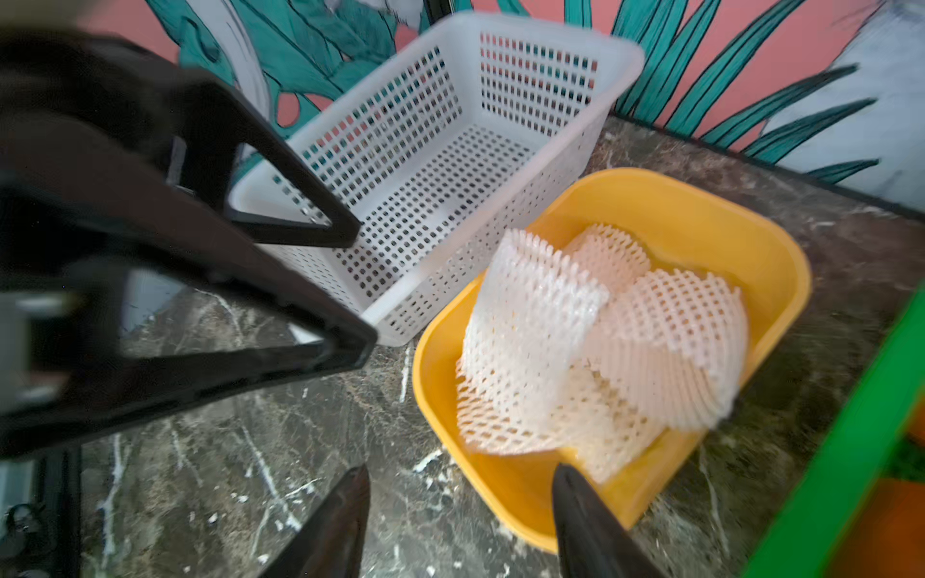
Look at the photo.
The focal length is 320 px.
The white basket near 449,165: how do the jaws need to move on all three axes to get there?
Left by 1.5 centimetres / up by 4.3 centimetres / forward by 38.3 centimetres.
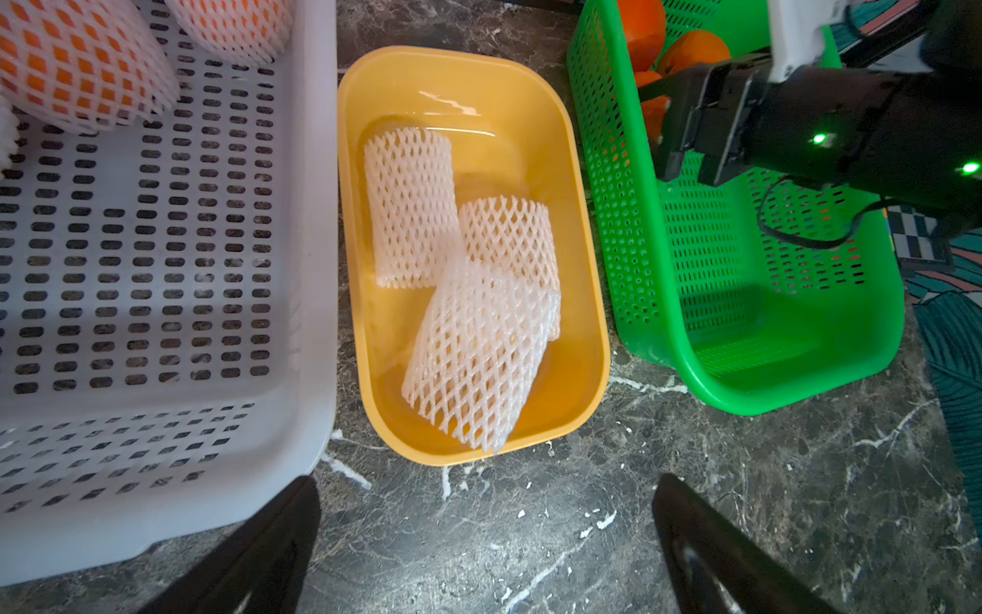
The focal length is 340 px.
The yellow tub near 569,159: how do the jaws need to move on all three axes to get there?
Right by 6.4 centimetres / up by 5.9 centimetres / forward by 20.5 centimetres.
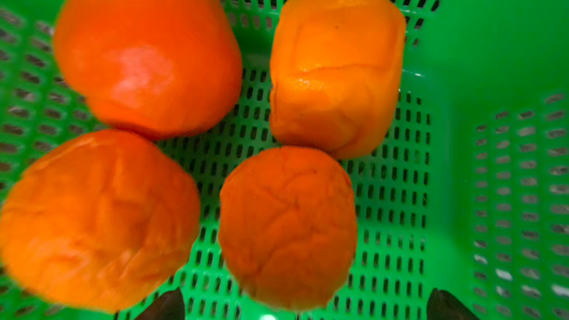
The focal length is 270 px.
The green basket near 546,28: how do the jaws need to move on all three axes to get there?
Right by 9.7 centimetres / up by 8.1 centimetres / forward by 5.6 centimetres.
